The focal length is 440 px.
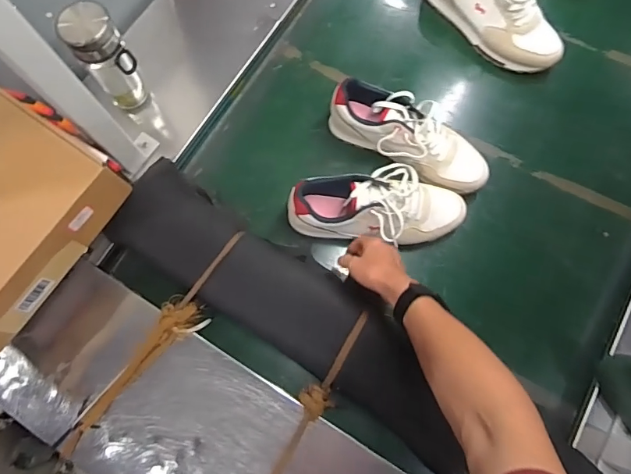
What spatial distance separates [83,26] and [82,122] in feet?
0.482

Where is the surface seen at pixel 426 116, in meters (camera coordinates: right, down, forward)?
(0.180, -0.197, 0.720)

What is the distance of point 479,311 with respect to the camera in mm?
757

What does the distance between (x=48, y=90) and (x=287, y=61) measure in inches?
18.47

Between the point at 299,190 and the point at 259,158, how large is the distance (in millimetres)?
149

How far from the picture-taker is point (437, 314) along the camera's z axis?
51.6 cm

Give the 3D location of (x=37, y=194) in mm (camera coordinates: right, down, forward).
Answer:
(-351, -55, 545)

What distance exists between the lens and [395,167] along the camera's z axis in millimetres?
705

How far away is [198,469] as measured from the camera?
64.5 cm

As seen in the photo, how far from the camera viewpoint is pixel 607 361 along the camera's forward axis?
0.682m

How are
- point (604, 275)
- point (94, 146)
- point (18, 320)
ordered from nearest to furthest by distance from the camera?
point (18, 320)
point (94, 146)
point (604, 275)

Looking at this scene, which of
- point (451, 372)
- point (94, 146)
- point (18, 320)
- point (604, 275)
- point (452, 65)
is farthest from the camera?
point (452, 65)

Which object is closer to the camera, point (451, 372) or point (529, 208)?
point (451, 372)

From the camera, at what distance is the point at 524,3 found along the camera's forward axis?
796 millimetres

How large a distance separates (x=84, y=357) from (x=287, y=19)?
758 millimetres

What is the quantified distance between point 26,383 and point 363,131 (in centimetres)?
66.6

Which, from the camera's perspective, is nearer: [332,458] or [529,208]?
[332,458]

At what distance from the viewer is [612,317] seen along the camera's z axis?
29.03 inches

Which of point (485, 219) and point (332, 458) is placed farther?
point (485, 219)

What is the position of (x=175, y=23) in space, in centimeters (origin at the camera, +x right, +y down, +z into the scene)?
(-30.1, -46.1, 92.5)

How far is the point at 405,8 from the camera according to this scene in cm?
90.9

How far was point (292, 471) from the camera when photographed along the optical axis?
0.656 m

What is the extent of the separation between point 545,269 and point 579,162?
0.865 ft
